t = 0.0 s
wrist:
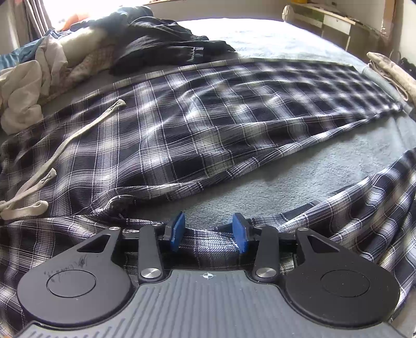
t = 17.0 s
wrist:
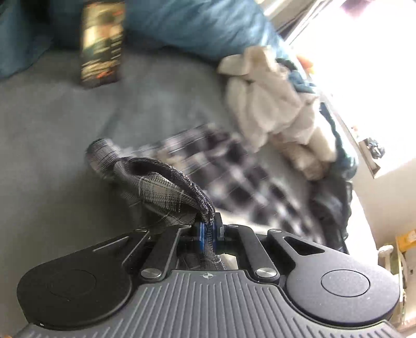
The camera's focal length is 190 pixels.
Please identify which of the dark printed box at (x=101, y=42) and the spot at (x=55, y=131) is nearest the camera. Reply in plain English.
That would be the spot at (x=55, y=131).
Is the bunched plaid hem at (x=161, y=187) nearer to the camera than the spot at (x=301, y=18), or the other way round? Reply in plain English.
the bunched plaid hem at (x=161, y=187)
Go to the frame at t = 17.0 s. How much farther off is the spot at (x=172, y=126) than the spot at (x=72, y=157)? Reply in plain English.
12.3 cm farther.
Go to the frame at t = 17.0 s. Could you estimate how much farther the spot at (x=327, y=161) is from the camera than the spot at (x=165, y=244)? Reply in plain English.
42.2 cm.
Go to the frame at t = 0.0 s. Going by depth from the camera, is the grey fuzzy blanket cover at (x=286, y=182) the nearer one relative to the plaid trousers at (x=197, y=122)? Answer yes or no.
Yes.
